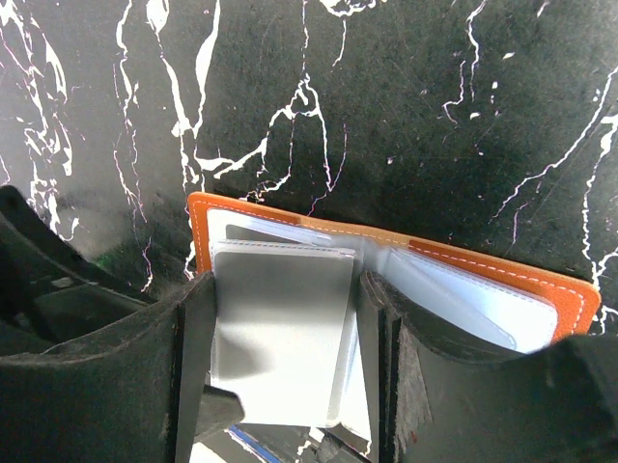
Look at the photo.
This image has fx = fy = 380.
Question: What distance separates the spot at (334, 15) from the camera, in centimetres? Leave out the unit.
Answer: 12

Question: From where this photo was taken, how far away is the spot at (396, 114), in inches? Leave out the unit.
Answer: 5

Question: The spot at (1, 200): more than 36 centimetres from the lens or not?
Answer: No

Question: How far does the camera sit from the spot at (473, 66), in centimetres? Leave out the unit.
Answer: 10

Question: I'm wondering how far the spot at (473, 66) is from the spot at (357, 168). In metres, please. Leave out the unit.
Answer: 0.05

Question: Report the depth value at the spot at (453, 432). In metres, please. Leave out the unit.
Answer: 0.06

